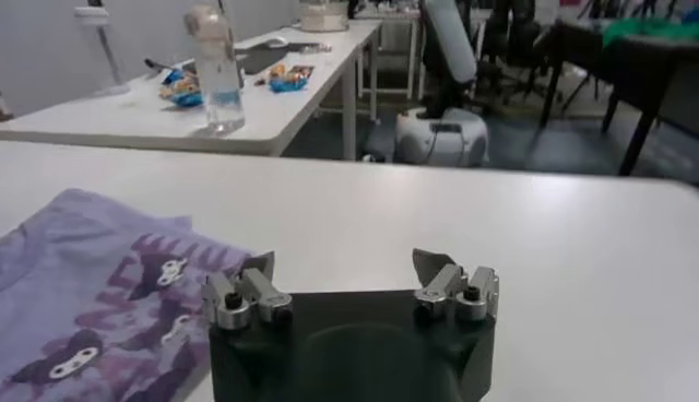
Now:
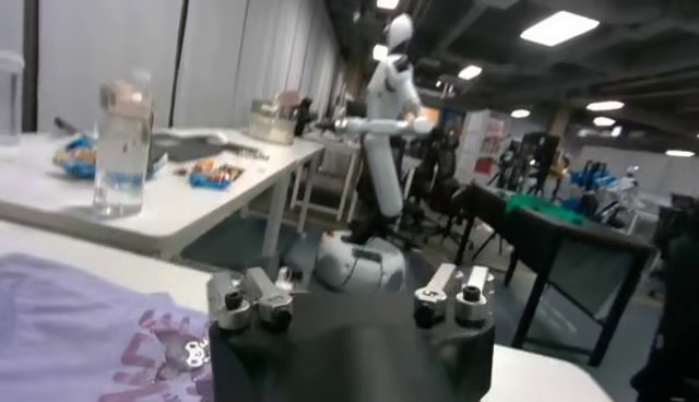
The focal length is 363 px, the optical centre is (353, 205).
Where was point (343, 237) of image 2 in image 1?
[418, 114]
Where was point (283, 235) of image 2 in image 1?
[359, 125]
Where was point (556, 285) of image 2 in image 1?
[668, 120]
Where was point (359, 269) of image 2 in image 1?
[440, 142]
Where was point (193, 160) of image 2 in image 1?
[266, 68]
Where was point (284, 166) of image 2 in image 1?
[349, 54]
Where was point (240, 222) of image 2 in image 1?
[316, 121]
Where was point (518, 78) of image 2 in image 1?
out of view
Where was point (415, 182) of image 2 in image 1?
[488, 38]
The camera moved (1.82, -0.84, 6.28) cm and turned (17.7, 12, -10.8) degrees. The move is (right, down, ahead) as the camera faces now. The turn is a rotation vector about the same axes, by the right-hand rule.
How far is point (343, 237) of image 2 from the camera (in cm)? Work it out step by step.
Match in image 1: (418, 114)
Lens distortion: small
With the camera's turn undone = (418, 114) rotated by (-17.7, -12, 10.8) degrees = (345, 234)
Disparity in y = 234 - 237 = -3 px, too small to triangulate
Estimated depth: about 237.9 cm
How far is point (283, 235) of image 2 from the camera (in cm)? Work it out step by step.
Match in image 1: (359, 125)
Lens distortion: small
With the camera's turn undone = (359, 125) rotated by (-17.7, -12, 10.8) degrees = (287, 233)
Disparity in x = 287 - 283 = 4 px, too small to triangulate
Estimated depth: about 291.6 cm
